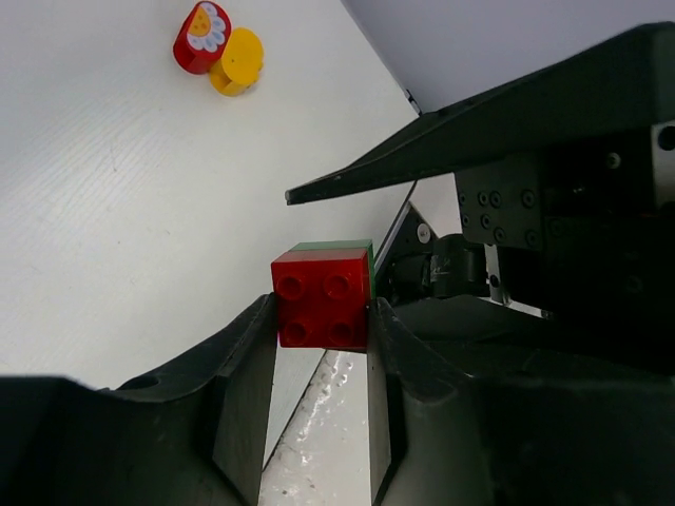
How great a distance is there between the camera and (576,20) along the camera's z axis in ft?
1.60

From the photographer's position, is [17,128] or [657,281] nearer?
[657,281]

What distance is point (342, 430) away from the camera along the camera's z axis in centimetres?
48.6

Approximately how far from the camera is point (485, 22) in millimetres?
536

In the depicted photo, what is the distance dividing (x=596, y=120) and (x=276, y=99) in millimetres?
416

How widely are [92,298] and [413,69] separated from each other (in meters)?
0.55

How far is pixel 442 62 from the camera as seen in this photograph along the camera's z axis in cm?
60.6

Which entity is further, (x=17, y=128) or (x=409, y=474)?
(x=17, y=128)

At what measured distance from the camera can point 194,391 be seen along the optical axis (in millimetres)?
66

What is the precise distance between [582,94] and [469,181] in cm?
7.6

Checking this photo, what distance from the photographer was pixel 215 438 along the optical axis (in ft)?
0.24

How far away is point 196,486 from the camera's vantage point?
71mm

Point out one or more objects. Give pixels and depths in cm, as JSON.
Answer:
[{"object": "red brick", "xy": [322, 297], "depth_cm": 13.8}]

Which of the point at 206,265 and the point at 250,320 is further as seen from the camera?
the point at 206,265

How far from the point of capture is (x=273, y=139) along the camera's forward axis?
0.46 meters

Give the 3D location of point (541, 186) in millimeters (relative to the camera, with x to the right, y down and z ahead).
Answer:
(72, -26, 142)

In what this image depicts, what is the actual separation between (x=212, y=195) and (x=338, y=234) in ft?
0.54

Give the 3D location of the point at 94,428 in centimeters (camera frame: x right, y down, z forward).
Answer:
(-2.5, 1.8, 4.3)
